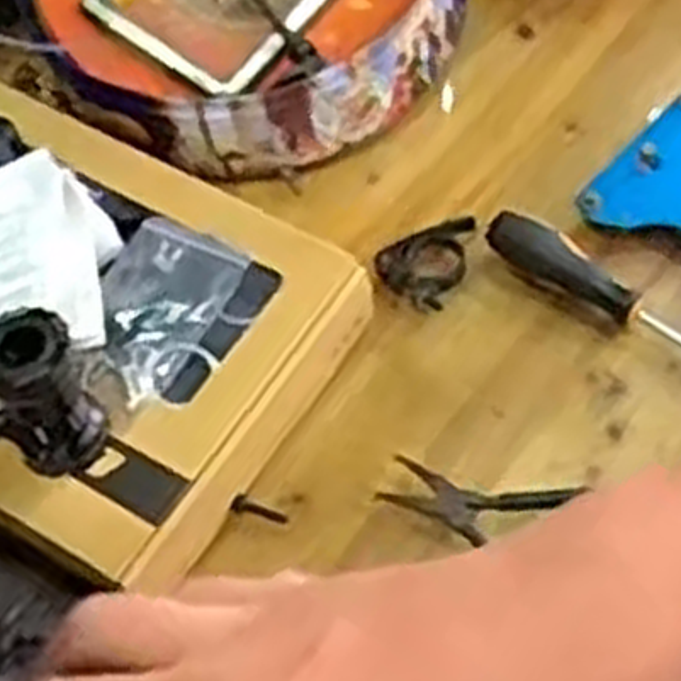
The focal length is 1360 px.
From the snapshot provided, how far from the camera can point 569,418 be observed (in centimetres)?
78.3

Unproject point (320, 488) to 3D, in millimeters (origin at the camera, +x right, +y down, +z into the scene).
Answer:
(-11, 81, 770)

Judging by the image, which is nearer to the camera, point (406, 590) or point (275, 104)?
point (406, 590)

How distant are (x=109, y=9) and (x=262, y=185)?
0.491 ft

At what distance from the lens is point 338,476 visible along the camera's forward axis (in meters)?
0.77

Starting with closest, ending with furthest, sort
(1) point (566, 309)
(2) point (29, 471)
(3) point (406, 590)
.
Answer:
(3) point (406, 590) < (2) point (29, 471) < (1) point (566, 309)

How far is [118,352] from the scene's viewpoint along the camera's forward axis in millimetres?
768

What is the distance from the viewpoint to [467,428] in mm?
779

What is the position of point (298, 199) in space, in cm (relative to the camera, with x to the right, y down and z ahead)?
(-2.7, -9.2, 88.2)

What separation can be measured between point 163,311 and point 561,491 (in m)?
0.24

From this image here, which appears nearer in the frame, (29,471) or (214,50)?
(29,471)

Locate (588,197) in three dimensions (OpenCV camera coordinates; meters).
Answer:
(0.154, -0.088, 0.833)

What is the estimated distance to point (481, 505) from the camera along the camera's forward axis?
0.75m

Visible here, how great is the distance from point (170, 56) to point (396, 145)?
0.16 m

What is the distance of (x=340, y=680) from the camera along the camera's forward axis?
0.29 meters

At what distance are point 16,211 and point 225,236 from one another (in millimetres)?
120

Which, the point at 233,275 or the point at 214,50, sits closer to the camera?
the point at 233,275

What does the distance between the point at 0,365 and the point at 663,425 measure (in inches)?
14.38

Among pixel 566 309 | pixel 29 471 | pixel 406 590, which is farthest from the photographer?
pixel 566 309

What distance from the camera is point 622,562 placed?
0.28 meters

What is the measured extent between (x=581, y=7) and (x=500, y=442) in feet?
1.15

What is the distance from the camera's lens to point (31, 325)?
0.69 metres

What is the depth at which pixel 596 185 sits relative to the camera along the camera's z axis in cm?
83.6
